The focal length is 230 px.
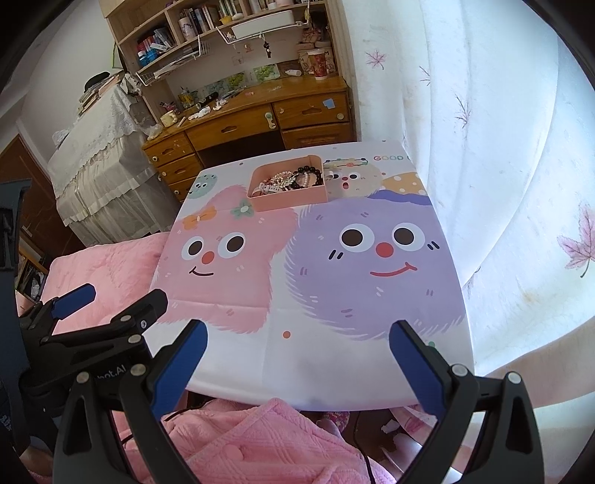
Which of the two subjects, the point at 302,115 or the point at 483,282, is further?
the point at 302,115

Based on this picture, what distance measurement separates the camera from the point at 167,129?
1.013m

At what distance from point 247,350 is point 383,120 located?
27.98 inches

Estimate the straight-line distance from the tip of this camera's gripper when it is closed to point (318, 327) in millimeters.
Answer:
231

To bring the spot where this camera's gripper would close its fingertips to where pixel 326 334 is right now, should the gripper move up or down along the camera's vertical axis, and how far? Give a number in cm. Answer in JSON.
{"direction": "down", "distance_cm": 8.5}

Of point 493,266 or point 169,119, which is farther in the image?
point 169,119

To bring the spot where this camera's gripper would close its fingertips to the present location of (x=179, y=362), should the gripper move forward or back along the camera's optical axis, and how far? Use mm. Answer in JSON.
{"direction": "back", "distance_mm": 49}

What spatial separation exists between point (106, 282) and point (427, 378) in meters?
1.093

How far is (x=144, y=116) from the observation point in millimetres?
1015

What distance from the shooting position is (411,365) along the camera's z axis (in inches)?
3.37

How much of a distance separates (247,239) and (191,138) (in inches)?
35.95

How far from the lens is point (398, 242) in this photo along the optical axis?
0.394 metres

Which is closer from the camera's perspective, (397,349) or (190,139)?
(397,349)

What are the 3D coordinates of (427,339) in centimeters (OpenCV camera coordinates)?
(19.7, 12.7, 29.2)

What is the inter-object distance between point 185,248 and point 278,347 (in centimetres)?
34.4

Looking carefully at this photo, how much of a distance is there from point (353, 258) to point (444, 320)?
0.196 m

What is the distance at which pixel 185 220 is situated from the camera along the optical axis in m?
0.575

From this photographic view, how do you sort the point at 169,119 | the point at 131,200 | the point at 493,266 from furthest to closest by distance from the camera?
the point at 131,200
the point at 169,119
the point at 493,266

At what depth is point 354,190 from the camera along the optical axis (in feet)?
1.609

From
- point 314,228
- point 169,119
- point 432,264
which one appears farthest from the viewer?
point 169,119

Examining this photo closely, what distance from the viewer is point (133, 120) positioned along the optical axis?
945 millimetres

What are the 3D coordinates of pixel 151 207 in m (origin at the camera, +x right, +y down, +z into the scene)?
(-0.989, -0.332, 1.270)

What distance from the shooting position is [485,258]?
9.35 inches

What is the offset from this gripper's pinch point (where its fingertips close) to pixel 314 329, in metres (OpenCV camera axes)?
(0.023, 0.078, 0.216)

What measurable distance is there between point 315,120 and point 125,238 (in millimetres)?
1689

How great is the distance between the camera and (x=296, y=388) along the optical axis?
0.985 feet

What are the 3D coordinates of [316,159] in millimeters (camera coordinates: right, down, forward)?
(44, -239, 521)
